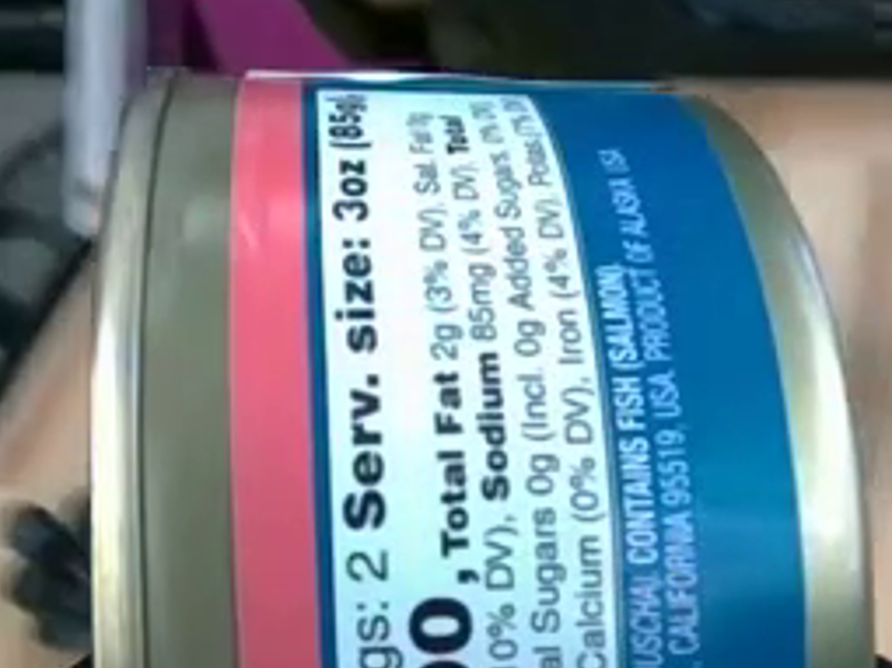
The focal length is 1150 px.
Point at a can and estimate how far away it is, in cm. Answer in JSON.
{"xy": [484, 641], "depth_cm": 6.1}
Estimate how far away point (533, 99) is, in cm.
7.8
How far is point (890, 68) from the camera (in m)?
0.436
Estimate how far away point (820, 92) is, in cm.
44.5
